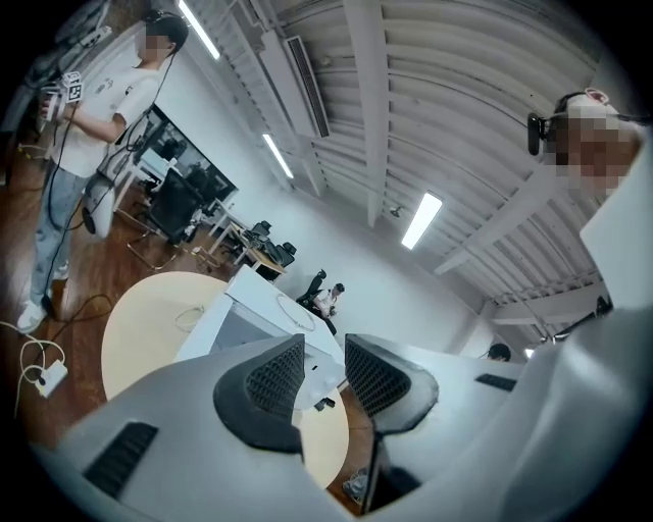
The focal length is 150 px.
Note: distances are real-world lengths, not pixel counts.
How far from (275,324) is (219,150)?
14.429 feet

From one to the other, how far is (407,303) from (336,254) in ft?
5.971

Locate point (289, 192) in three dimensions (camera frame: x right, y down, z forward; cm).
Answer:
(-111.1, -204.8, 431.9)

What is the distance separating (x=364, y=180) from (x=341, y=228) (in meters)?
1.228

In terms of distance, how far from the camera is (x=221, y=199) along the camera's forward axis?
3681mm

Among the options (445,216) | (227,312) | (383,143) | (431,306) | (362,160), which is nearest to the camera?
(227,312)

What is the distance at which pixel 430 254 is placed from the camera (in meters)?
2.912

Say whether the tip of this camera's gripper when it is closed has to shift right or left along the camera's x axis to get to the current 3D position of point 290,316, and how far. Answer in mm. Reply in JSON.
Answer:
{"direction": "left", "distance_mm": 120}

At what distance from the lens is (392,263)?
3.091m

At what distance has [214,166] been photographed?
9.785ft

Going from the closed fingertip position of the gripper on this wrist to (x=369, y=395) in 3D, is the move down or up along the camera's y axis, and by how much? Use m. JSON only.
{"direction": "down", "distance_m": 0.024}

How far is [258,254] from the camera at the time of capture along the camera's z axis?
2203 millimetres

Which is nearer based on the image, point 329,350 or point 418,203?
point 329,350

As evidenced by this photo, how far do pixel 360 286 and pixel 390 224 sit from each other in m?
1.558

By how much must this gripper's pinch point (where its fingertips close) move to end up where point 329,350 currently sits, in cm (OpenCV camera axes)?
(0.0, 23.6, 34.7)

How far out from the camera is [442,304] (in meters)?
2.625

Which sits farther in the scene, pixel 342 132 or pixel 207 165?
pixel 207 165

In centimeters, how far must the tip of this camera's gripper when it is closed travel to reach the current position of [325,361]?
40.5

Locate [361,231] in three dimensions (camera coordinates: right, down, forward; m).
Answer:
(0.801, -0.656, 3.435)

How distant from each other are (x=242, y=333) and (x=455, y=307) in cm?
363.6

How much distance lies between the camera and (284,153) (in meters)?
3.294

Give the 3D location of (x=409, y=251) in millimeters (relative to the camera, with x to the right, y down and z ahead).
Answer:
(1768, -199, 3052)

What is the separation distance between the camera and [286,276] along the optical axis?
3.537 m

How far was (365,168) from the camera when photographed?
2397mm

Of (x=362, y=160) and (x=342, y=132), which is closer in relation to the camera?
(x=342, y=132)

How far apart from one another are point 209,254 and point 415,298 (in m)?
4.063

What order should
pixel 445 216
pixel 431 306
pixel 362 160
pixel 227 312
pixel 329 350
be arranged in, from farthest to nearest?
pixel 431 306
pixel 362 160
pixel 445 216
pixel 329 350
pixel 227 312
